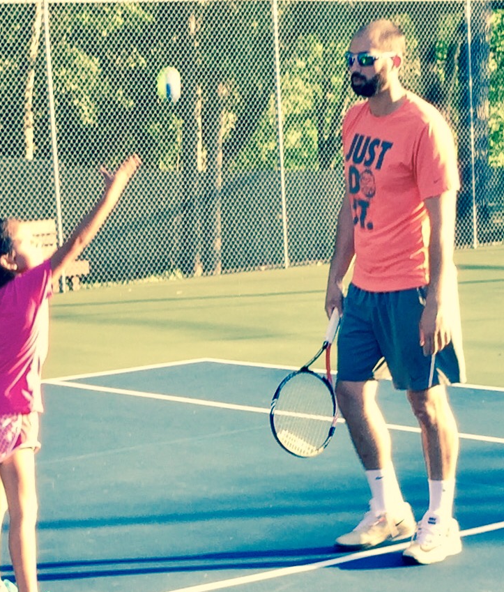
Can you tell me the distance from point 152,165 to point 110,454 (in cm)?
1158

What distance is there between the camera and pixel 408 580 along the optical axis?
17.4ft

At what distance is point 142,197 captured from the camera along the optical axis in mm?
17689

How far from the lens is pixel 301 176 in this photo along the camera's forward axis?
1875cm

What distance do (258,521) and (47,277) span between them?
1.86m

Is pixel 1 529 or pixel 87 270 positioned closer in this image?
pixel 1 529

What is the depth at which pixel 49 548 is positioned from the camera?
5945 millimetres

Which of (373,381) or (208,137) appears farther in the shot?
(208,137)

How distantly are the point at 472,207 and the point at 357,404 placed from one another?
47.7ft

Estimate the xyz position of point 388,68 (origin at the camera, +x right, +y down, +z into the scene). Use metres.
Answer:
(0.50, -0.84, 5.46)

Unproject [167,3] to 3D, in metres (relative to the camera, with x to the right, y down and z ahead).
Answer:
(-1.14, -3.94, 19.90)

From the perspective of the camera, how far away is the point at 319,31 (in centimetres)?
1975

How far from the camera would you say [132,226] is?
17581 mm

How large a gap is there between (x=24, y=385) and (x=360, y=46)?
1.77m

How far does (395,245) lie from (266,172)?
12.8 meters

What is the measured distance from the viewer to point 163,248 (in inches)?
699

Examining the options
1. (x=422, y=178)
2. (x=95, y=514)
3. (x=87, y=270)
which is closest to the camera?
(x=422, y=178)

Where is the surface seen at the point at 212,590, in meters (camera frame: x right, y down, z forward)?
(-0.14, 1.06, 5.26)

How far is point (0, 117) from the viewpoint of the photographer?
1830 cm

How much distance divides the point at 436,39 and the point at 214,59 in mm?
3697

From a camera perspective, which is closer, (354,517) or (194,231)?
(354,517)

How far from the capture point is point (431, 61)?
2037 centimetres

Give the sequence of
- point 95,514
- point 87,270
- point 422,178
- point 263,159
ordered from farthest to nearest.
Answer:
point 263,159, point 87,270, point 95,514, point 422,178
